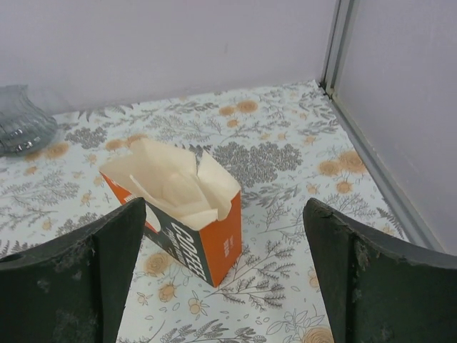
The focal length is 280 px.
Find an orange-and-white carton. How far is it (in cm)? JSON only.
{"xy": [193, 201], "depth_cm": 28.4}
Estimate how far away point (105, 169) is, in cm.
27.9
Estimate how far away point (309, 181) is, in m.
0.41
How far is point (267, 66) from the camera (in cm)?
56.7
